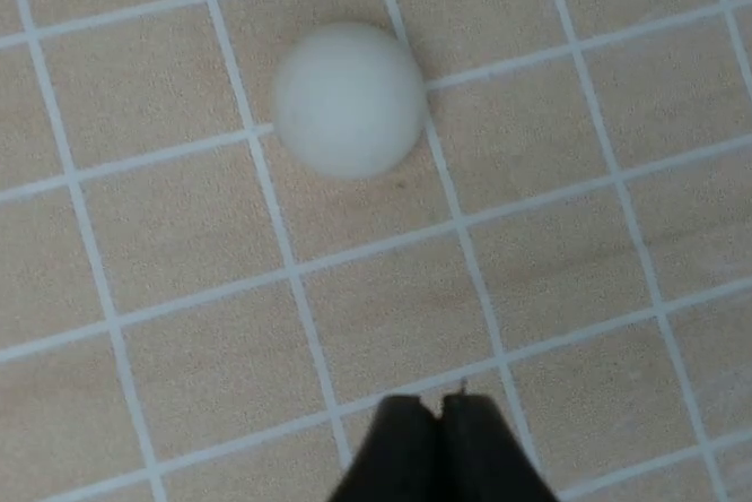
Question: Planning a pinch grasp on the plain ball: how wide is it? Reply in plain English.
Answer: Edge to edge, the plain ball spans 0.039 meters.

